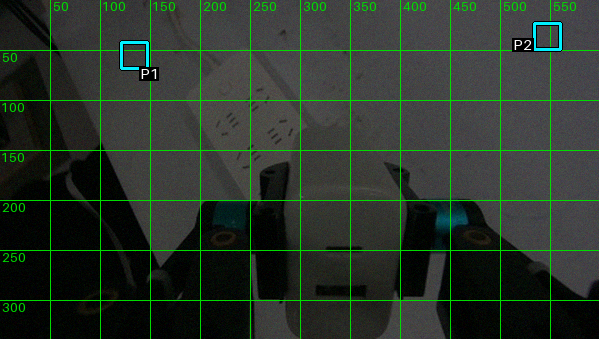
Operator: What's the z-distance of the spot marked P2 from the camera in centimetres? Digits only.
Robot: 26.5
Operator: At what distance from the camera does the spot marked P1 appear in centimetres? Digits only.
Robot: 39.2
